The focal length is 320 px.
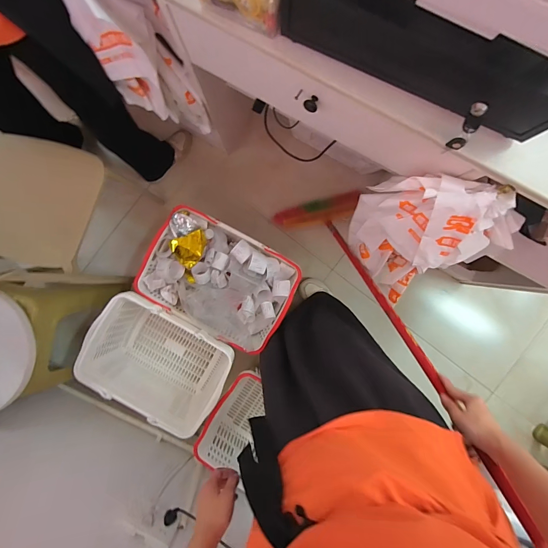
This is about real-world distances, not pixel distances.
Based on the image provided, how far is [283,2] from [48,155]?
942 millimetres

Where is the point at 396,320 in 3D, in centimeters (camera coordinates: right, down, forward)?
(27.2, 10.1, 71.6)

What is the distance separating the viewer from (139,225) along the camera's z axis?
1.19 metres

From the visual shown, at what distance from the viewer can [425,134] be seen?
49.2 centimetres

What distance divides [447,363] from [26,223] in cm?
150.6

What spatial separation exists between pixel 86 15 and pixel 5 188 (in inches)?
22.85

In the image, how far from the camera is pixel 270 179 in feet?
3.96

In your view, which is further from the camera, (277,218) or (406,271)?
(277,218)

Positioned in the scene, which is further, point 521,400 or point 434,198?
point 521,400

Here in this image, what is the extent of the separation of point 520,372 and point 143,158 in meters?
1.57

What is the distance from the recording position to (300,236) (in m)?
1.19

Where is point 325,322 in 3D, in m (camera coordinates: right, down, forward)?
(0.134, 0.124, 0.840)

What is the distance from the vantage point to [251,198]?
4.033ft

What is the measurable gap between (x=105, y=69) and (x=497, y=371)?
1.56 metres

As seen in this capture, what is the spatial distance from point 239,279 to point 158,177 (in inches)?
20.12

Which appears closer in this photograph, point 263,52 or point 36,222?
point 263,52

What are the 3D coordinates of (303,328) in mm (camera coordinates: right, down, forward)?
(83, 153, 909)

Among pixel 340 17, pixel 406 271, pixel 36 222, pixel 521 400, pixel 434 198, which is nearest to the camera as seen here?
pixel 340 17

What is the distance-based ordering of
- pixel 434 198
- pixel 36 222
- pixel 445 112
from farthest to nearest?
pixel 36 222 > pixel 434 198 > pixel 445 112

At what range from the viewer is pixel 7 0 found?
0.52m

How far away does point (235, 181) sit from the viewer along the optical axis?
1207 mm

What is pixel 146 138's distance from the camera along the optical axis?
1.05 meters

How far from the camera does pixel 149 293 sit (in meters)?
1.02
